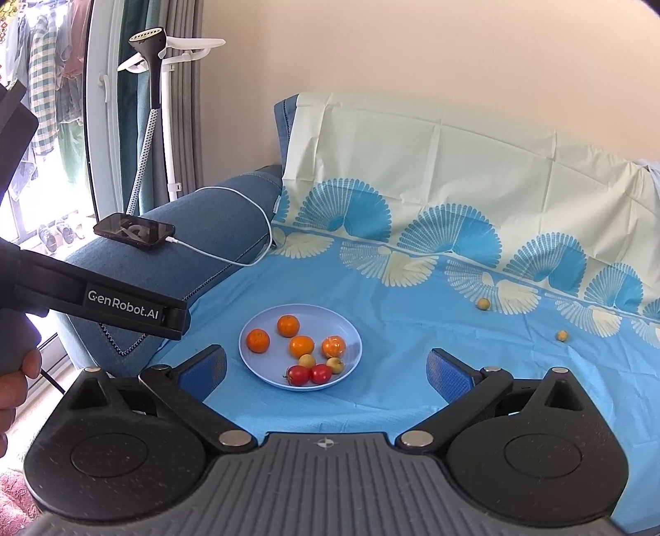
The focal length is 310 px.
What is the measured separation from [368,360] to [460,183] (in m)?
0.50

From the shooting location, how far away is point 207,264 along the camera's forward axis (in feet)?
1.87

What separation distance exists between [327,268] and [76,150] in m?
1.98

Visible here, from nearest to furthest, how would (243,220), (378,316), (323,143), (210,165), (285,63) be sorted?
(378,316) → (243,220) → (323,143) → (285,63) → (210,165)

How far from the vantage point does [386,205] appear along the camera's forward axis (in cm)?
76.4

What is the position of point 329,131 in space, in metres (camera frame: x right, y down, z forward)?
(0.008, -0.380, 0.744)

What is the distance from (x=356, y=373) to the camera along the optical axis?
457mm

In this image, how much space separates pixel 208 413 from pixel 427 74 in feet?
3.04

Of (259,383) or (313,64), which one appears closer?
(259,383)

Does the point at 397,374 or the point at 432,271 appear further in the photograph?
the point at 432,271

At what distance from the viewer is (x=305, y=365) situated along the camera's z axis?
1.441ft

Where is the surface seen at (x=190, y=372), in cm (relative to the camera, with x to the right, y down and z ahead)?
(-4.7, 3.3, 9.5)

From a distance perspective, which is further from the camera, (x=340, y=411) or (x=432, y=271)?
(x=432, y=271)

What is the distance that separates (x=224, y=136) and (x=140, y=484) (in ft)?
3.93

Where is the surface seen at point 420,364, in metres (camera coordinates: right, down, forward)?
(0.153, 0.143, 0.476)

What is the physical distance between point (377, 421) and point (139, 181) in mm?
867

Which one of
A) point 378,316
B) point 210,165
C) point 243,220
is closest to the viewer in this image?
point 378,316

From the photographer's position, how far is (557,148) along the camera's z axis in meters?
0.58

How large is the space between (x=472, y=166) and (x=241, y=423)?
72.8 centimetres

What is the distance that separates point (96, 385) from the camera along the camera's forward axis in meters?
0.07

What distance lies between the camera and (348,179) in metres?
0.77

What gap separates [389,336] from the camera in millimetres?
537

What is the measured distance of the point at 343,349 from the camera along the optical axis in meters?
0.47
